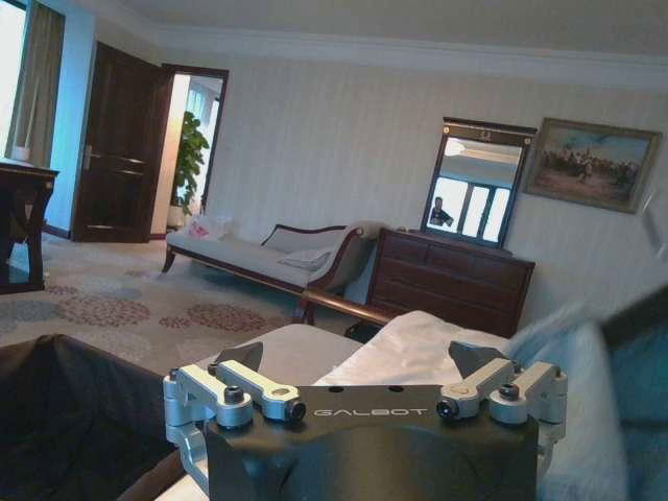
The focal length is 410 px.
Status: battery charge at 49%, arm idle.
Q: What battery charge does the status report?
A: The battery charge is reported as 49%.
Q: camera distance: point 301,79 less than point 588,196?
A: no
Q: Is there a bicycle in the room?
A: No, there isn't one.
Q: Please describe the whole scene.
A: The view shows a carpeted room with light walls, where a pale chaise longue and a dark wooden dresser stand along the far wall. A mirror and a framed painting are above or beside the dresser, and a dark door stands open on the left with a green plant visible beyond it. A gripper is in the foreground, with pale and bluish fabric nearby.
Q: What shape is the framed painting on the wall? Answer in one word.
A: Rectangular
